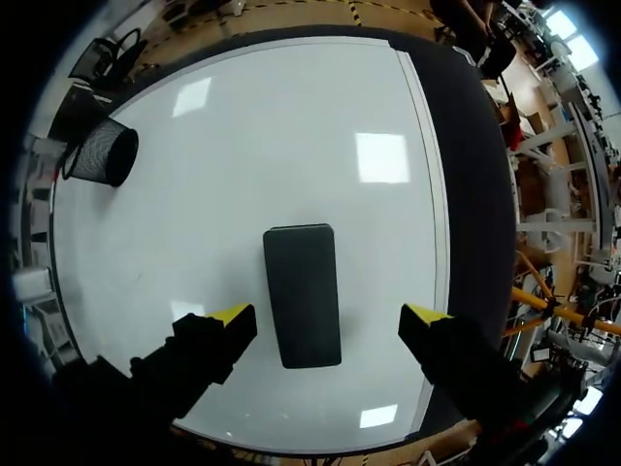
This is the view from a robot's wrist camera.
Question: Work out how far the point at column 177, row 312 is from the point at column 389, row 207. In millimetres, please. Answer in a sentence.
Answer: The estimated distance from the point at column 389, row 207 to the point at column 177, row 312 is 243 millimeters.

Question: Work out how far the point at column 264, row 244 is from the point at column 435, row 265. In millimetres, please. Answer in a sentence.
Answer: The estimated distance from the point at column 435, row 265 to the point at column 264, row 244 is 154 millimeters.

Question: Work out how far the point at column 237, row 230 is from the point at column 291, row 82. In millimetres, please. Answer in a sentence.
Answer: The estimated distance from the point at column 291, row 82 to the point at column 237, row 230 is 158 millimeters.

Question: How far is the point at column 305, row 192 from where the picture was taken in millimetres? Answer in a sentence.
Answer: The estimated depth of the point at column 305, row 192 from the camera is 169 millimeters.

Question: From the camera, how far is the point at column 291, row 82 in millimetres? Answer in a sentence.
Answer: The z-distance from the camera to the point at column 291, row 82 is 165 millimeters.

